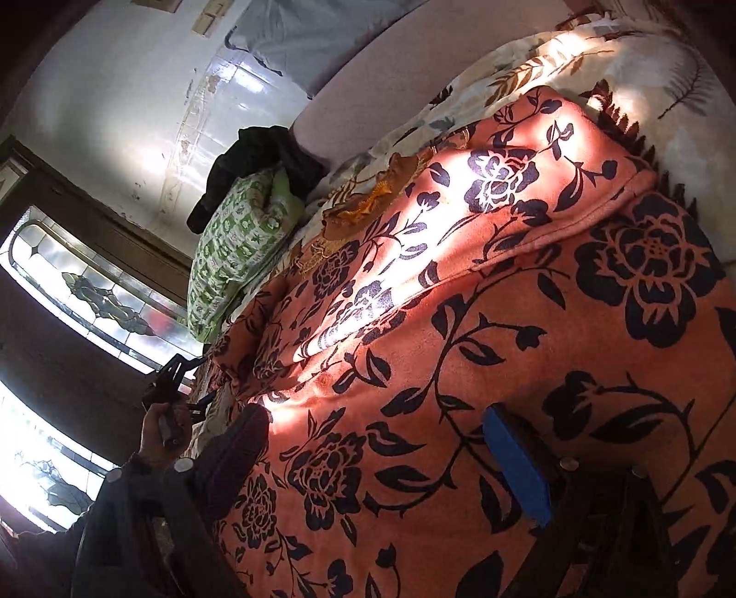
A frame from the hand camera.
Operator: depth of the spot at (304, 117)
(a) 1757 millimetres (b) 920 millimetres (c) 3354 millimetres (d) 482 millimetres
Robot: (d)
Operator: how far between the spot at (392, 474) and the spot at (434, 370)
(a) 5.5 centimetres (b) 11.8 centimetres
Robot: (a)
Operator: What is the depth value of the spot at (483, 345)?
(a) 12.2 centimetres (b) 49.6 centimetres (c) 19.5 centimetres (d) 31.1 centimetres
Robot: (a)
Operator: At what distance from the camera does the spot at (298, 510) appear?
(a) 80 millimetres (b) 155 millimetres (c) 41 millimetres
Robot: (b)
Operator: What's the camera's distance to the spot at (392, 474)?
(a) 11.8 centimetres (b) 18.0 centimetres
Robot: (a)
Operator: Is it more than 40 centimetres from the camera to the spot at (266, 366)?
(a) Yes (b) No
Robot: (b)
